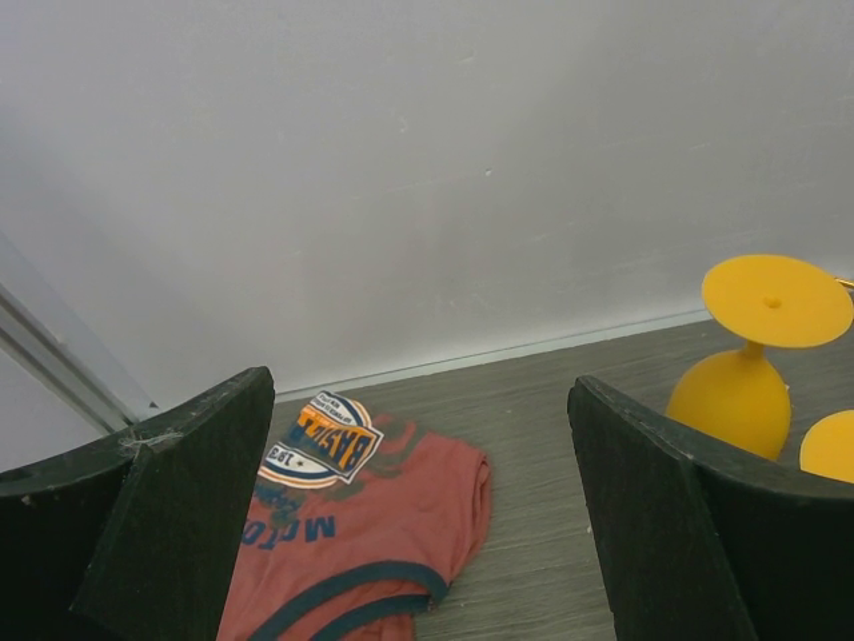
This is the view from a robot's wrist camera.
gap between jaw tips and the red cloth at (368,514)?
a: 38.5cm b: 70.4cm
a

